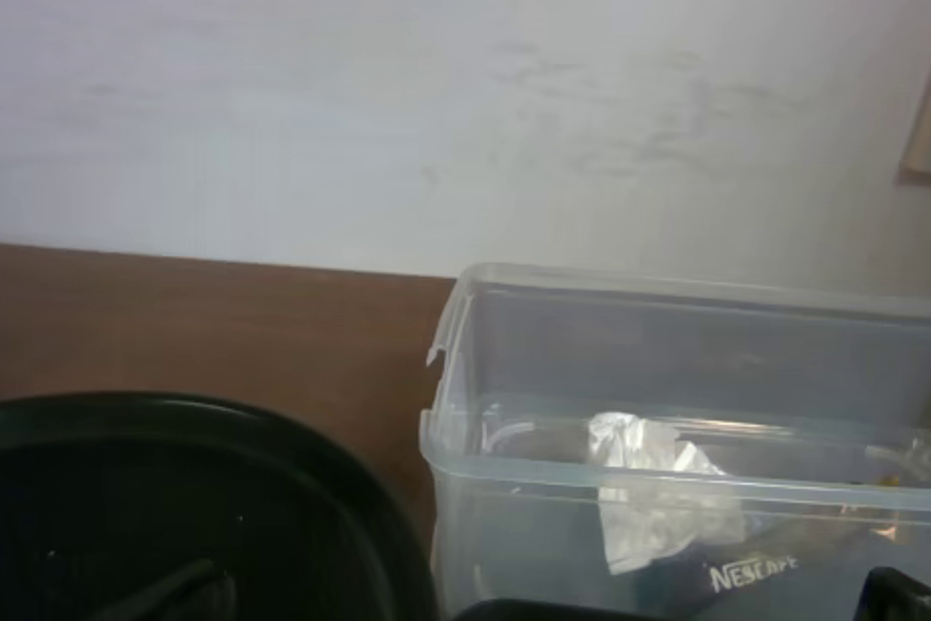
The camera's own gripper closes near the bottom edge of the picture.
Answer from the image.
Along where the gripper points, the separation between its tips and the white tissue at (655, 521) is 11.8 cm.
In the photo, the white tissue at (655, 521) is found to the right of the gripper.
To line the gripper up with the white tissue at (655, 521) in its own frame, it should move 4.1 cm right and 8.0 cm down.
